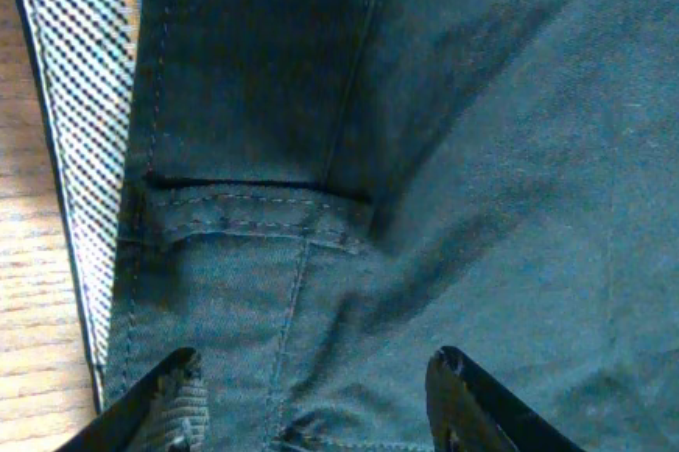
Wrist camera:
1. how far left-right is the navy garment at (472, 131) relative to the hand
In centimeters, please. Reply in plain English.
Seen from the wrist camera, the navy garment at (472, 131) is offset from the fingertips by 3.8 centimeters to the right.
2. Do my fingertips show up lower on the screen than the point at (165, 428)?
No.
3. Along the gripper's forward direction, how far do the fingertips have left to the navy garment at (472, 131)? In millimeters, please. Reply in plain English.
The forward distance from the fingertips along the approach axis to the navy garment at (472, 131) is 45 millimeters.
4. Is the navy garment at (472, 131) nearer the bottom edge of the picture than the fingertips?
No.
